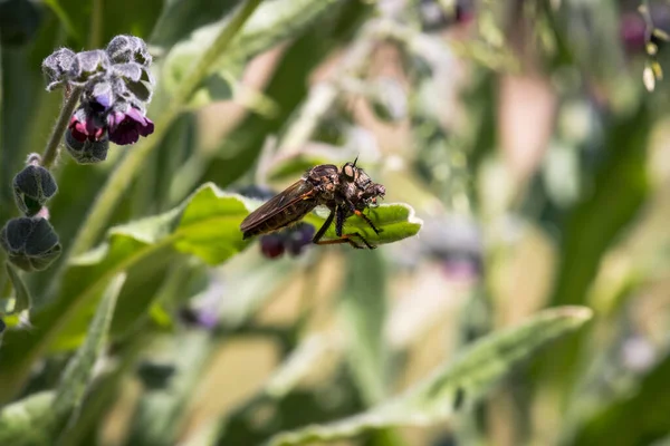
Operator: Next, the distance between the flower cluster at column 104, row 95 and the robber fly at column 317, row 193. Reply in plain English.
Robot: Measured point to point, the flower cluster at column 104, row 95 and the robber fly at column 317, row 193 are 4.2 centimetres apart.
Operator: In this picture, how far from the camera is the flower cluster at column 104, row 95? Reply in plain English.
Robot: The camera sees the flower cluster at column 104, row 95 at a depth of 16.6 centimetres.
Operator: From the camera, how far is the robber fly? Reply in plain English.
Robot: In this image, the depth of the robber fly is roughly 19.8 centimetres.
Operator: Please tell me the depth of the point at column 41, row 318 as seen from the camera. Reply in plain English.
Robot: The point at column 41, row 318 has a depth from the camera of 21.7 centimetres.
Operator: Compute the norm of the vector from the point at column 239, row 55 to the point at column 59, row 316. Reply in plain English.
Robot: Taking depth into account, the point at column 239, row 55 and the point at column 59, row 316 are 4.8 centimetres apart.
Operator: How far apart, point to point, are the point at column 494, row 354 and the point at column 41, row 318? Reply in plain English.
Robot: Measured in 3D, the distance from the point at column 494, row 354 to the point at column 41, row 318 is 7.5 centimetres.
Operator: What depth would a depth sensor at the camera report for the point at column 494, row 354? Reply in plain English.
Robot: Looking through the camera, the point at column 494, row 354 is about 24.0 centimetres away.
